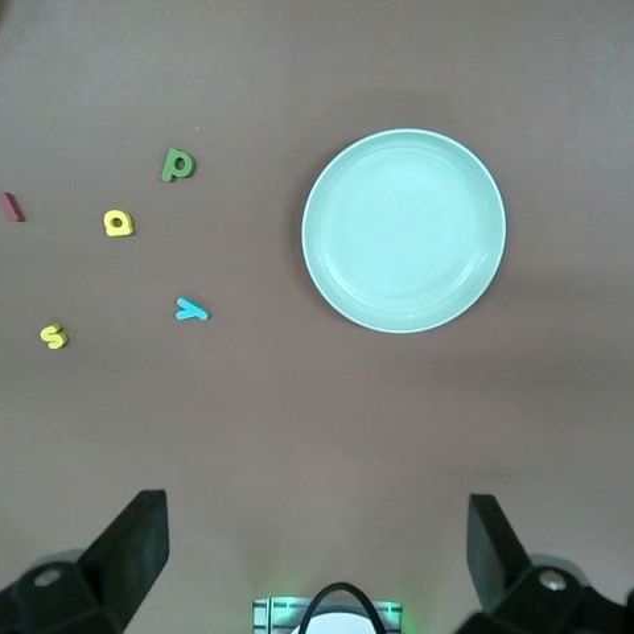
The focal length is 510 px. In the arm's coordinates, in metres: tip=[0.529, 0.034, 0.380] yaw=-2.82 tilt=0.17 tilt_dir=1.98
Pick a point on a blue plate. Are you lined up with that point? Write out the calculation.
Blue plate: at (403, 218)
Where the gripper would land: (336, 273)
Error right in the picture ≈ 0.068 m
Error up in the picture ≈ 0.055 m
Picture right, in the arm's axes = (cos(yaw), sin(yaw)) = (cos(-2.82), sin(-2.82)) = (-0.949, -0.316)
Picture up, in the arm's axes = (-sin(yaw), cos(yaw)) = (0.316, -0.949)
Move = error right × picture right + error up × picture up = 0.068 × (-0.949, -0.316) + 0.055 × (0.316, -0.949) = (-0.047, -0.074) m
New position = tip + move = (0.529, 0.034) + (-0.047, -0.074) = (0.482, -0.040) m
Length of the move = √((-0.047)² + (-0.074)²) = 0.088 m
Lined up (within 0.02 m)? 0.088 ≥ 0.02, so no
